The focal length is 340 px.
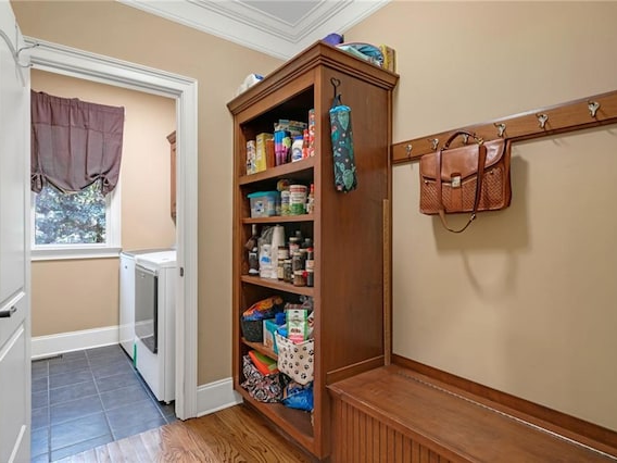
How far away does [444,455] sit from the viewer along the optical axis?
1144 millimetres

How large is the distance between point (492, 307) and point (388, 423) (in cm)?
65

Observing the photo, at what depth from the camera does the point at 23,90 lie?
158 centimetres

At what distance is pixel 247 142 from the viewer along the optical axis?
7.66 feet

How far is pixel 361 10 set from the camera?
82.9 inches

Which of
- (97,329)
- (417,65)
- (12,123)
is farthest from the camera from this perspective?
(97,329)

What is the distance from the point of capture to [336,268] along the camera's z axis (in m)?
1.63

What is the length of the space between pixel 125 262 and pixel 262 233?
72.9 inches

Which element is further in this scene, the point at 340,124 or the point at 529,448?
the point at 340,124

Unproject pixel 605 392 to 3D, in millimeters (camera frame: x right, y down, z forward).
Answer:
(1019, 554, 1205)

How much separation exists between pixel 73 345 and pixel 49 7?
294 cm

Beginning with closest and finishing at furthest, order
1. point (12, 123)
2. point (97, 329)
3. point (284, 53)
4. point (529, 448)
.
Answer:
point (529, 448) → point (12, 123) → point (284, 53) → point (97, 329)

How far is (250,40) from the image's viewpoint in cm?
241

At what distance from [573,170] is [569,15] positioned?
57 centimetres

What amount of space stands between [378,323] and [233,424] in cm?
112

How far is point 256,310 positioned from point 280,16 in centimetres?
200

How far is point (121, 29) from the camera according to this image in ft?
6.36

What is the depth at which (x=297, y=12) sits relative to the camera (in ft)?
7.63

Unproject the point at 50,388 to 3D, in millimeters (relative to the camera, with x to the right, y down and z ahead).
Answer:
(-1952, 1187, 2560)

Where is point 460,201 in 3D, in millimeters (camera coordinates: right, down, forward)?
(639, -126, 1469)

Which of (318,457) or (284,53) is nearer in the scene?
(318,457)

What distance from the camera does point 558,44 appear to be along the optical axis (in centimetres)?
131

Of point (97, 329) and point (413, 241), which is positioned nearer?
point (413, 241)
